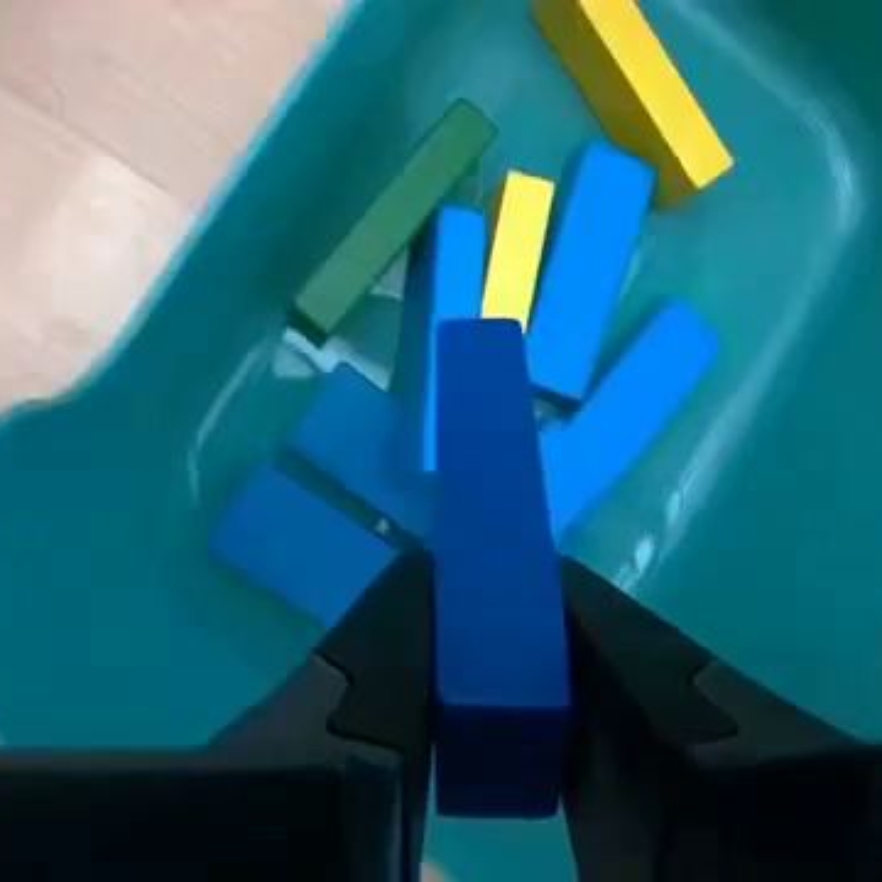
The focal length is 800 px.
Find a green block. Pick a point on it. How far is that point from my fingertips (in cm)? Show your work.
Where the fingertips would meet: pixel (487, 581), depth ≈ 10.9 cm
Green block: pixel (456, 143), depth ≈ 22.4 cm
Forward = object depth - fingertip depth = 22.4 - 10.9 = 11.5 cm
Right of the fingertips ≈ 0.3 cm
Down from the fingertips ≈ -10.4 cm
Straight-line distance = √(forward² + right² + down²) = √(11.5² + 0.3² + (-10.4)²) = 15.5 cm
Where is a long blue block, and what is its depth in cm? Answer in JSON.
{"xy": [505, 694], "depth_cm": 7.7}
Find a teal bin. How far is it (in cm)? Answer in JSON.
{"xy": [875, 518], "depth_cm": 20.9}
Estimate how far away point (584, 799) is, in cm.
8.0
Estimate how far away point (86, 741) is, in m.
0.133
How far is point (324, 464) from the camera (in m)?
0.230
